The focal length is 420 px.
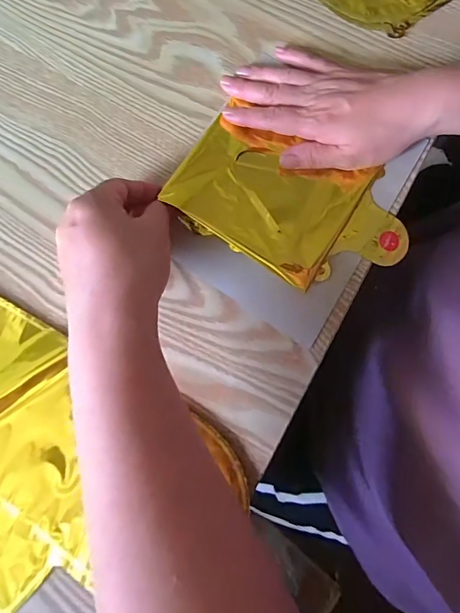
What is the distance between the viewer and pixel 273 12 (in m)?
0.335

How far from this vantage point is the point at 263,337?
1.063ft

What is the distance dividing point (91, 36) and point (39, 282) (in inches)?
8.83

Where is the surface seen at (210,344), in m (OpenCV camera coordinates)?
(-0.012, 0.019, 0.328)

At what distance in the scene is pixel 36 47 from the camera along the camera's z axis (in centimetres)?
35.5

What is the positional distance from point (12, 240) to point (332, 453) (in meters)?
0.342

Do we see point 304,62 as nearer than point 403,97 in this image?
No

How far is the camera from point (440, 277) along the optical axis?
0.338 meters

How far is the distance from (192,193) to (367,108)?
0.478 feet

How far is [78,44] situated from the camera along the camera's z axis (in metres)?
0.351

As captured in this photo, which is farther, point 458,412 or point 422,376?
point 422,376

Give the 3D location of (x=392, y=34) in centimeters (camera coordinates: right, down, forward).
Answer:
(14.7, -24.5, 31.9)

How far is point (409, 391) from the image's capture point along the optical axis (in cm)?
28.6

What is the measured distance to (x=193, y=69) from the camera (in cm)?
33.8

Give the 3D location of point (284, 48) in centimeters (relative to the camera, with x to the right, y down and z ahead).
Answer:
(4.8, -23.1, 32.7)

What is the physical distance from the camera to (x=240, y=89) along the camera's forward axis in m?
0.320

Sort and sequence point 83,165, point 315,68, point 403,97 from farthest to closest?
point 83,165 > point 315,68 > point 403,97

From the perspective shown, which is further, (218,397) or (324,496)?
(324,496)

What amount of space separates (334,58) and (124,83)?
189 mm

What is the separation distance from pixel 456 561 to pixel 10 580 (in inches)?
10.48

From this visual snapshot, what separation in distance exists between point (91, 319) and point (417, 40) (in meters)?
0.347

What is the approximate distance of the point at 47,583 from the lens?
1.098 ft

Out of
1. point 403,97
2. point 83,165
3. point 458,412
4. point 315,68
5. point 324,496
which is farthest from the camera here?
point 324,496
